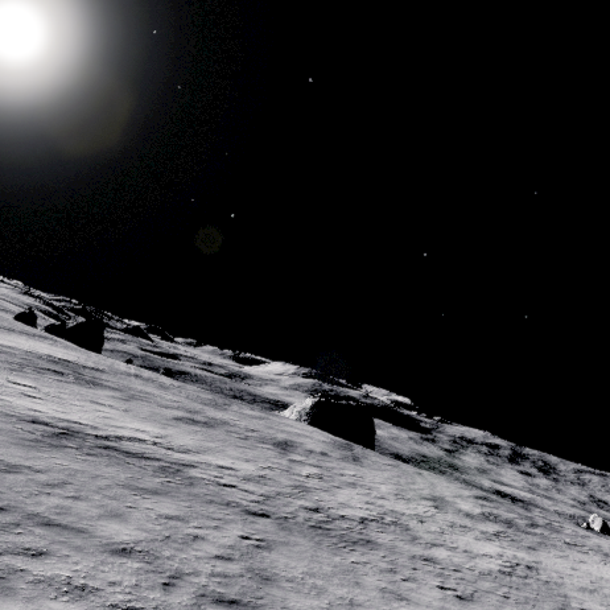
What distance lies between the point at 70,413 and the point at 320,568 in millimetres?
14781

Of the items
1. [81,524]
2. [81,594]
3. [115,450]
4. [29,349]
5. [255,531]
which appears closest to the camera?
[81,594]

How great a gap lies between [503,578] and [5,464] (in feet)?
59.7

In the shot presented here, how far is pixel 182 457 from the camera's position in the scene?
62.6 feet

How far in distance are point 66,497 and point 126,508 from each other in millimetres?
1569

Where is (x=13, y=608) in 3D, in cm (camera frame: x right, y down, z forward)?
(-439, 457, 598)

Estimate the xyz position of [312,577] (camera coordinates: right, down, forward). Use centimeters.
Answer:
(11, 707, 1111)

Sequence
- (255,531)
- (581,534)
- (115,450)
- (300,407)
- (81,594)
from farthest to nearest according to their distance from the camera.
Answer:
(300,407) > (581,534) > (115,450) > (255,531) > (81,594)

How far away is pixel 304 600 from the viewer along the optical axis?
9738 mm

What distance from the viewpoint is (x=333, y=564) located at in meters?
12.6

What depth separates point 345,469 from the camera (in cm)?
3215

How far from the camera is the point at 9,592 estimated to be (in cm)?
627

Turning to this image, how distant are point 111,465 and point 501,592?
561 inches

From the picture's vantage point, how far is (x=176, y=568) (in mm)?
8971

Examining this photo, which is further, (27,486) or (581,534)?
(581,534)

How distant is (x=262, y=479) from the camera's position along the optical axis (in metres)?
20.1

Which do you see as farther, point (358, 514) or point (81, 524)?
point (358, 514)

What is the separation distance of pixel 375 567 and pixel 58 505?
9.57 m

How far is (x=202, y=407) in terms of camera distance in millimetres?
40422

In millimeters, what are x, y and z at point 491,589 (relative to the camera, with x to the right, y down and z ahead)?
(6314, 9870, 15569)

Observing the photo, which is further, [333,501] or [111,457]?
[333,501]

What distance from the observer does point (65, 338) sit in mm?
71068

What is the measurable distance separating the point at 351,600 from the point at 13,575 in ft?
25.1
